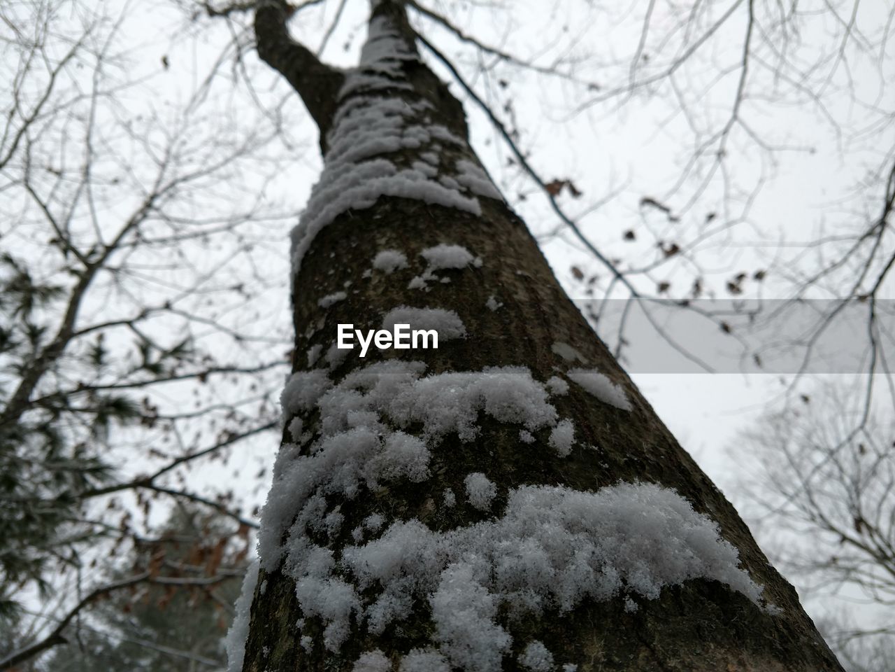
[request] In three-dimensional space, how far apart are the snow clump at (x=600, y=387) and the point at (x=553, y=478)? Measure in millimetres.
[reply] Somewhere around 80 mm.
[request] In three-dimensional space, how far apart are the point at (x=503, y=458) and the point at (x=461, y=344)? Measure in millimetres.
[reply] Somewhere around 85 mm.
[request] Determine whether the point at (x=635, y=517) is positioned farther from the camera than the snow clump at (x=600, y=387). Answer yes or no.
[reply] No
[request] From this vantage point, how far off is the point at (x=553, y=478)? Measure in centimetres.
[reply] 25.7 cm or so.
